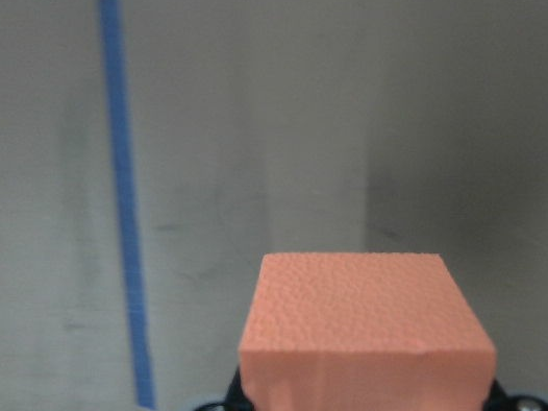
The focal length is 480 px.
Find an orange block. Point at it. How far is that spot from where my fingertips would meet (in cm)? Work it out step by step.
Where the fingertips would meet: pixel (354, 361), depth: about 16.0 cm
Orange block: pixel (364, 344), depth: about 10.9 cm
Ahead = object depth - fingertip depth = 10.9 - 16.0 = -5.1 cm
Right of the fingertips: about -0.2 cm
Down from the fingertips: about -2.2 cm
Total distance = sqrt(ahead^2 + right^2 + down^2) = sqrt((-5.1)^2 + (-0.2)^2 + (-2.2)^2) = 5.6 cm
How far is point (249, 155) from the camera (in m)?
0.24
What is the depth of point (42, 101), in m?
0.23
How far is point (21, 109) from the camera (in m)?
0.23
